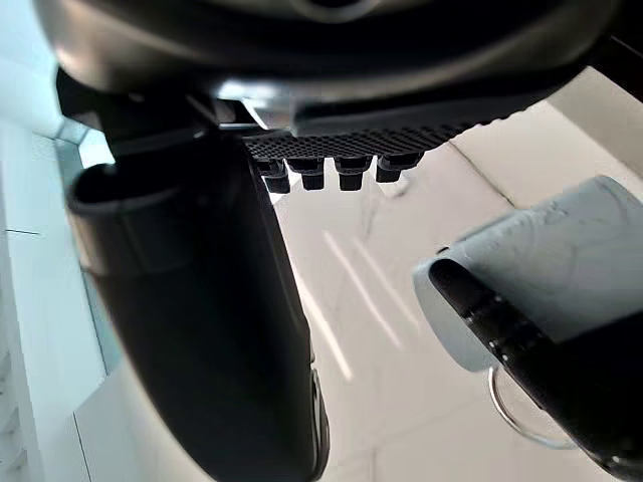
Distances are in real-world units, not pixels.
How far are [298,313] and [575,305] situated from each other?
0.140m

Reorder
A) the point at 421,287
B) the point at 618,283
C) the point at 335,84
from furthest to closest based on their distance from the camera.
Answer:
the point at 421,287
the point at 618,283
the point at 335,84

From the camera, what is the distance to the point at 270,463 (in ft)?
0.224

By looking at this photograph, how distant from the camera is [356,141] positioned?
0.075 meters

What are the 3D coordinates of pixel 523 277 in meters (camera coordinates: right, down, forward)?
(0.100, 0.017, 0.155)

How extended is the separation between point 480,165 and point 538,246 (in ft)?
1.844

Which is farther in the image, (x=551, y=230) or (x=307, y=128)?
(x=551, y=230)

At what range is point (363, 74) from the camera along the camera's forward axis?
4.7 cm

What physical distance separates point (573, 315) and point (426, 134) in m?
0.132

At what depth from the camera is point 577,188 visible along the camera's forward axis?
160mm

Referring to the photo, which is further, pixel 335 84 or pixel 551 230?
pixel 551 230

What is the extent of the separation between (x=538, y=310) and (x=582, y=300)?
0.061ft

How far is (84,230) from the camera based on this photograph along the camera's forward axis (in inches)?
1.85

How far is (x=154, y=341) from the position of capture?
0.175 ft

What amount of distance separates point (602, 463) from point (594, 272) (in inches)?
3.13

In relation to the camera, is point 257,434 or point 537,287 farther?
point 537,287

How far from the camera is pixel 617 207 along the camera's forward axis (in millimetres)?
141

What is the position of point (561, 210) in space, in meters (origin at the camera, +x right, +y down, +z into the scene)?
(0.119, -0.018, 0.155)

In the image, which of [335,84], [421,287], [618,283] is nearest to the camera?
[335,84]

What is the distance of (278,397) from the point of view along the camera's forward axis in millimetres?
65

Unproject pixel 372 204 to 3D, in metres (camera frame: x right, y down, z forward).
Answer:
(0.141, -0.126, 0.948)

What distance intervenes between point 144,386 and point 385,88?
68 millimetres

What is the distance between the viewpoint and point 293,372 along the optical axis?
0.228 ft
